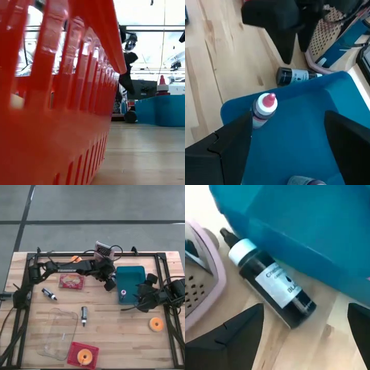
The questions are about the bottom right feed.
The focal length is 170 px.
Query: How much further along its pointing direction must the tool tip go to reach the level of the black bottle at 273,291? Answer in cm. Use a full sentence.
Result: The along-axis distance from the fingertips to the black bottle at 273,291 works out to 4.3 cm.
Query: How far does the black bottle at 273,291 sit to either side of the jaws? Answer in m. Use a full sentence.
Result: Measured left/right from the fingertips, the black bottle at 273,291 sits 0.027 m to the left.
